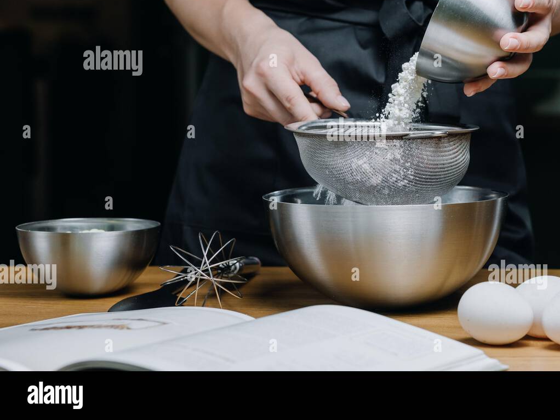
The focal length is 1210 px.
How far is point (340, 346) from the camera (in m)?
0.82
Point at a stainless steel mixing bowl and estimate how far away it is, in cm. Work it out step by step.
Location: (387, 244)
Edge pixels: (275, 244), (496, 242)
Span in pixels = √((496 − 275)² + (244 − 242)²) = 221 px
Physical span ≈ 17.5 cm
Distance = focal length × physical span ÷ span in pixels = 1210 × 17.5 ÷ 221 = 95.8 cm
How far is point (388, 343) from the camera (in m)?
0.83
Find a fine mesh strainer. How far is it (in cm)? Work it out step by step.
Location: (384, 159)
Edge pixels: (300, 152), (467, 165)
Span in pixels = √((467 − 300)² + (165 − 152)²) = 168 px
Physical span ≈ 14.2 cm
Distance = focal length × physical span ÷ span in pixels = 1210 × 14.2 ÷ 168 = 102.3 cm
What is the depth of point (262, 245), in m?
1.28
